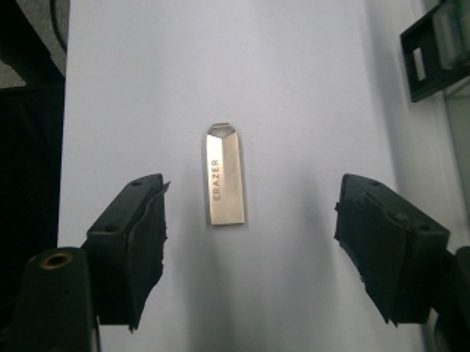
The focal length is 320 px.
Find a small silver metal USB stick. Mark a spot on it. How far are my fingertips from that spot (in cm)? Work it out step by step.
Where the fingertips would meet: pixel (250, 200), depth ≈ 11.2 cm
Small silver metal USB stick: pixel (225, 176), depth ≈ 11.8 cm
Ahead = object depth - fingertip depth = 11.8 - 11.2 = 0.6 cm
Right of the fingertips ≈ -0.9 cm
Down from the fingertips ≈ -0.8 cm
Total distance = sqrt(ahead^2 + right^2 + down^2) = sqrt(0.6^2 + (-0.9)^2 + (-0.8)^2) = 1.3 cm
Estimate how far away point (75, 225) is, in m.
0.120
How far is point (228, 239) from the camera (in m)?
0.115
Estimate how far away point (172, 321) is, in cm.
11.1
